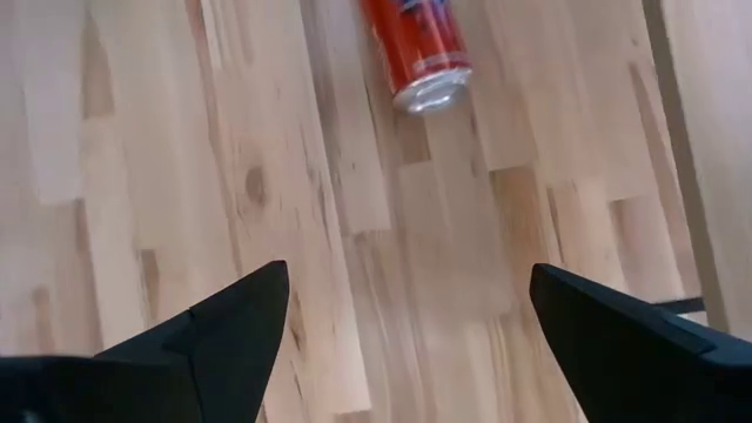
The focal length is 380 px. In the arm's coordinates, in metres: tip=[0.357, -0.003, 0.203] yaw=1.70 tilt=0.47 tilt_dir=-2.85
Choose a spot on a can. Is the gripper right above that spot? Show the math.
Can: pixel (414, 27)
Where the gripper would land: (417, 260)
Error right in the picture: about -0.001 m
Error up in the picture: about 0.163 m
Picture right, in the arm's axes = (cos(yaw), sin(yaw)) = (cos(1.70), sin(1.70)) = (-0.129, 0.992)
Picture up, in the arm's axes = (-sin(yaw), cos(yaw)) = (-0.992, -0.129)
Move = error right * picture right + error up * picture up = -0.001 * (-0.129, 0.992) + 0.163 * (-0.992, -0.129) = (-0.162, -0.022) m
Goal = tip + move = (0.357, -0.003) + (-0.162, -0.022) = (0.195, -0.025) m
Length of the move = sqrt((-0.162)^2 + (-0.022)^2) = 0.163 m
Lined up (within 0.02 m)? 0.163 >= 0.02, so no
